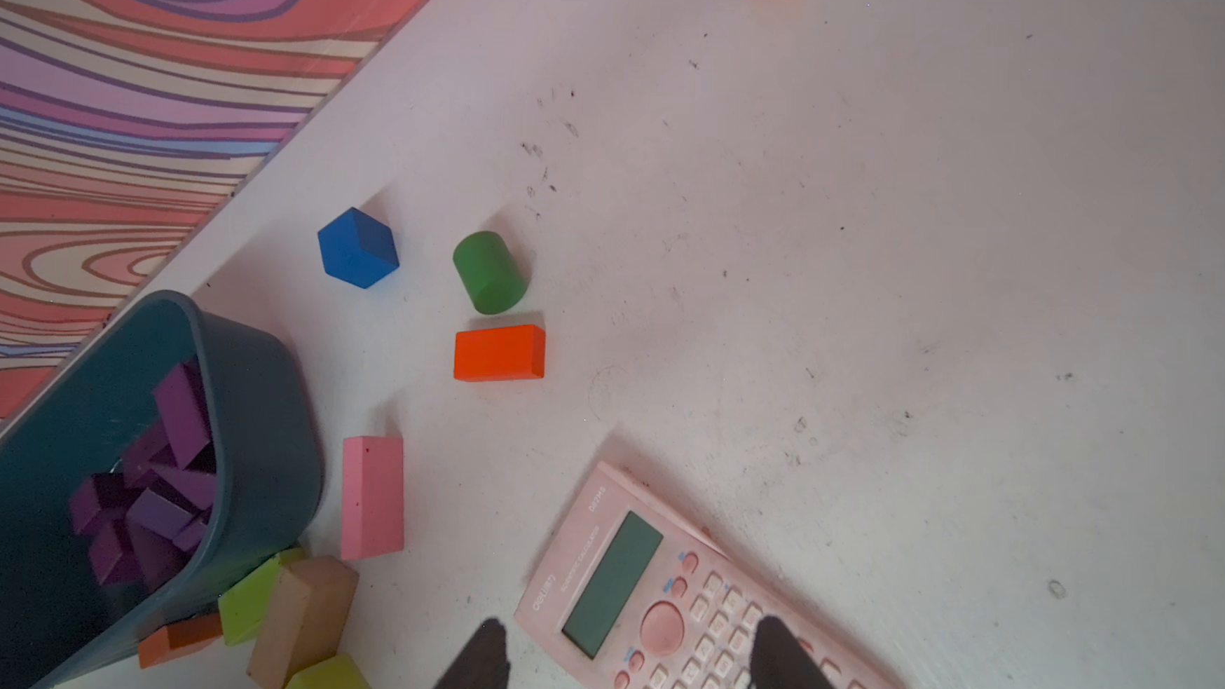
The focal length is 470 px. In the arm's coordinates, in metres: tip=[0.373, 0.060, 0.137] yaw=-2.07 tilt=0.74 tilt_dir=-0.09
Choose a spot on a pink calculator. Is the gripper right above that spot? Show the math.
Pink calculator: pixel (711, 614)
Where the gripper would land: (722, 561)
Gap right in the picture ≈ -0.006 m
Gap up in the picture ≈ -0.020 m
Picture right, in the arm's axes = (cos(yaw), sin(yaw)) = (cos(-2.07), sin(-2.07)) = (-0.479, -0.878)
Picture up, in the arm's axes = (-sin(yaw), cos(yaw)) = (0.878, -0.479)
Move = gap right × picture right + gap up × picture up = -0.006 × (-0.479, -0.878) + (-0.020) × (0.878, -0.479) = (-0.015, 0.015) m
New position = tip + move = (0.373, 0.060) + (-0.015, 0.015) = (0.358, 0.075) m
Distance to move = √((-0.015)² + 0.015²) = 0.021 m
Lined up (within 0.02 m)? 0.021 ≥ 0.02, so no
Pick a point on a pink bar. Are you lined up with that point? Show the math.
Pink bar: pixel (371, 495)
Where the gripper would land: (722, 561)
Gap right in the picture ≈ -0.189 m
Gap up in the picture ≈ 0.022 m
Picture right, in the arm's axes = (cos(yaw), sin(yaw)) = (cos(-2.07), sin(-2.07)) = (-0.479, -0.878)
Picture up, in the arm's axes = (-sin(yaw), cos(yaw)) = (0.878, -0.479)
Move = gap right × picture right + gap up × picture up = -0.189 × (-0.479, -0.878) + 0.022 × (0.878, -0.479) = (0.110, 0.155) m
New position = tip + move = (0.373, 0.060) + (0.110, 0.155) = (0.483, 0.215) m
Distance to move = √(0.110² + 0.155²) = 0.190 m
Lined up (within 0.02 m)? 0.190 ≥ 0.02, so no
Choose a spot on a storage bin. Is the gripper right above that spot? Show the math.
Storage bin: pixel (263, 432)
Where the gripper would land: (722, 561)
Gap right in the picture ≈ -0.256 m
Gap up in the picture ≈ 0.055 m
Picture right, in the arm's axes = (cos(yaw), sin(yaw)) = (cos(-2.07), sin(-2.07)) = (-0.479, -0.878)
Picture up, in the arm's axes = (-sin(yaw), cos(yaw)) = (0.878, -0.479)
Move = gap right × picture right + gap up × picture up = -0.256 × (-0.479, -0.878) + 0.055 × (0.878, -0.479) = (0.171, 0.198) m
New position = tip + move = (0.373, 0.060) + (0.171, 0.198) = (0.544, 0.258) m
Distance to move = √(0.171² + 0.198²) = 0.262 m
Lined up (within 0.02 m)? 0.262 ≥ 0.02, so no
